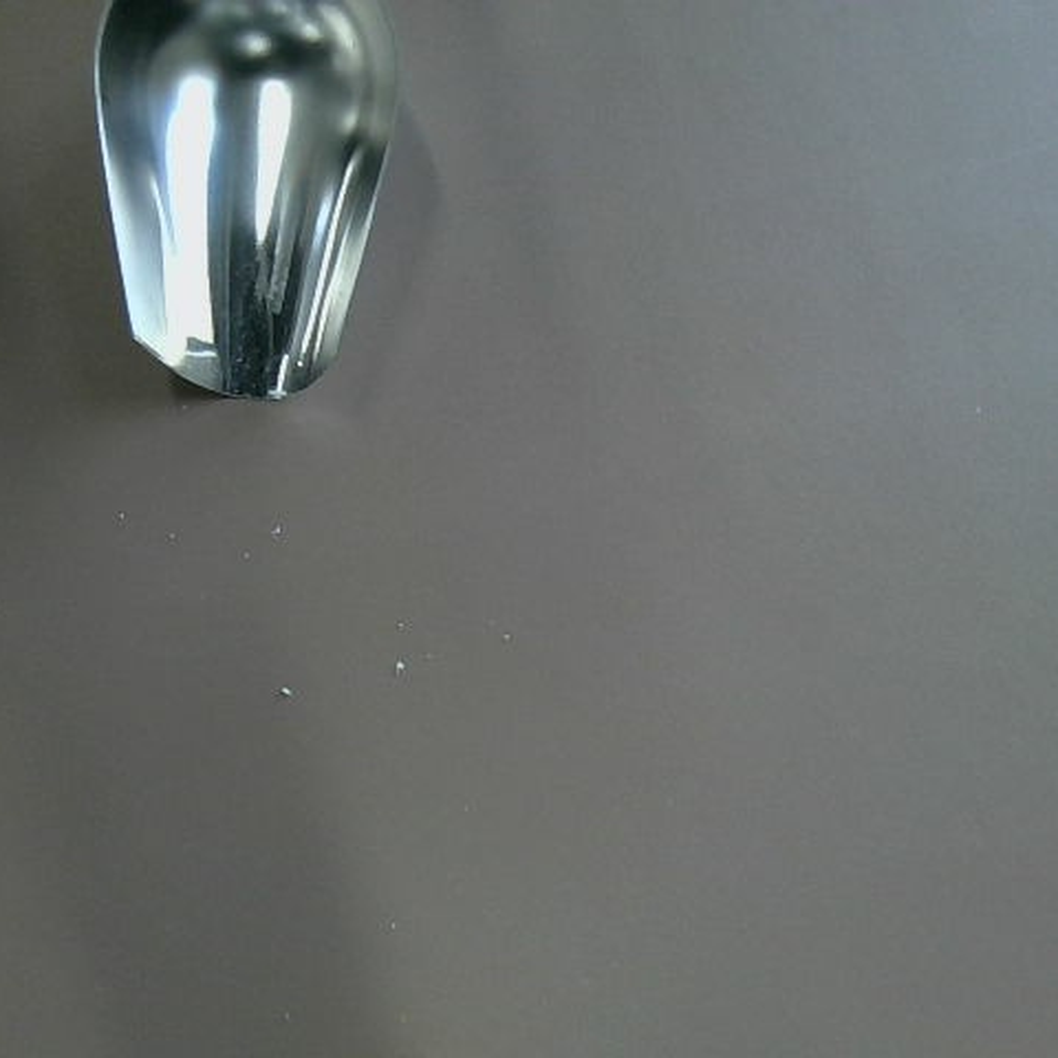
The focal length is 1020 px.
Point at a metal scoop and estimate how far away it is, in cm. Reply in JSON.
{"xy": [245, 111], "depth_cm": 33.8}
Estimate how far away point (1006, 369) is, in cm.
36.2
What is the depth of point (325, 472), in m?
0.357
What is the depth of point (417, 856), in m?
0.349
